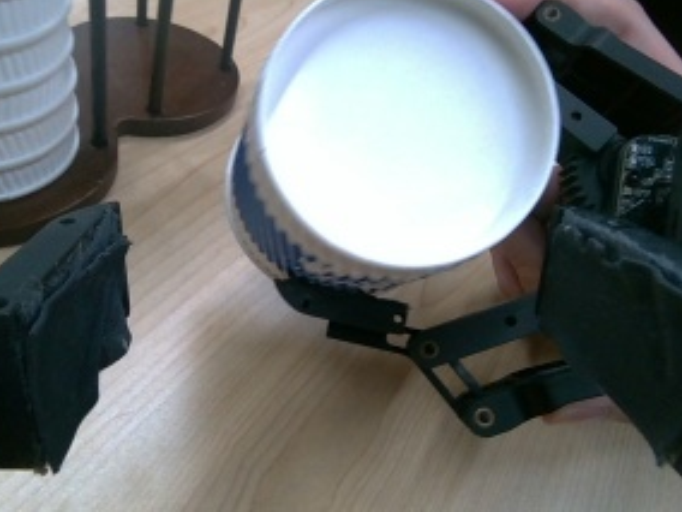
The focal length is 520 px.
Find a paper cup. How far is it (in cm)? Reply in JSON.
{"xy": [395, 152], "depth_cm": 10.6}
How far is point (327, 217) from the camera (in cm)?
10.2
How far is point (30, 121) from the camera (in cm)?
19.1
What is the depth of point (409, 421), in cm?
19.1
